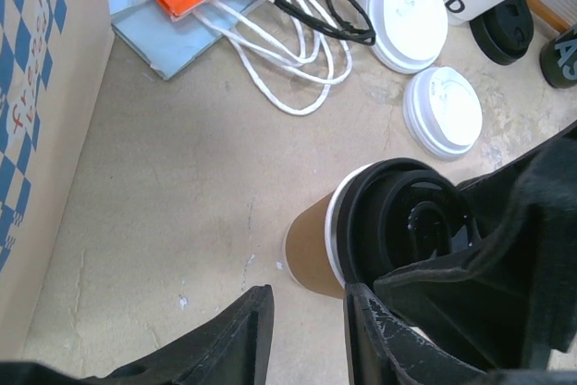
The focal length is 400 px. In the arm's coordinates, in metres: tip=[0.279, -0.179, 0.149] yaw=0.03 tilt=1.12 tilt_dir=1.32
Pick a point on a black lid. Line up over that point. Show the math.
Black lid: pixel (404, 222)
Spot straight below the gripper: (216, 301)
Offset right in the picture ≈ 0.059 m
Offset up in the picture ≈ 0.037 m
Picture right, in the arm's axes = (cos(yaw), sin(yaw)) = (cos(0.03), sin(0.03)) = (1.000, 0.030)
Picture up, in the arm's axes = (-sin(yaw), cos(yaw)) = (-0.030, 1.000)
Move = offset right × picture right + offset up × picture up = 0.059 × (1.000, 0.030) + 0.037 × (-0.030, 1.000) = (0.058, 0.039) m
Goal = tip + move = (0.279, -0.179) + (0.058, 0.039) = (0.337, -0.140) m
Distance to move = √(0.058² + 0.039²) = 0.070 m
Lined up before moving (within 0.02 m)? 0.070 ≥ 0.02, so no
